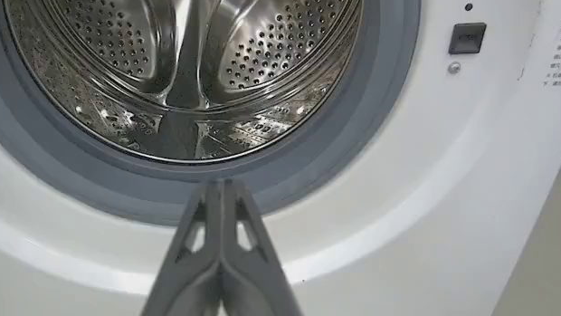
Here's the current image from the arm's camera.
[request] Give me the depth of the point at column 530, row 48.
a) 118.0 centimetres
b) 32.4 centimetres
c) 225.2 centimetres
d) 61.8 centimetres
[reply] b
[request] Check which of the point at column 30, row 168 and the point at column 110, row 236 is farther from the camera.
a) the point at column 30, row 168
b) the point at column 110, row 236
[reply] b
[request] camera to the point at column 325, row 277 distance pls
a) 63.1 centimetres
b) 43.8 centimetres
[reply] b
